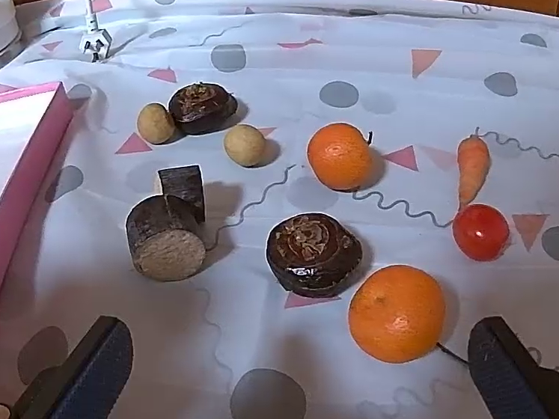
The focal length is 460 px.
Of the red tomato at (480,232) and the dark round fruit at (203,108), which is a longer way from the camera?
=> dark round fruit
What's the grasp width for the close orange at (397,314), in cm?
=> 3.9
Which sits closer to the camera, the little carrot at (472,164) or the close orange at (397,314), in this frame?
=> close orange
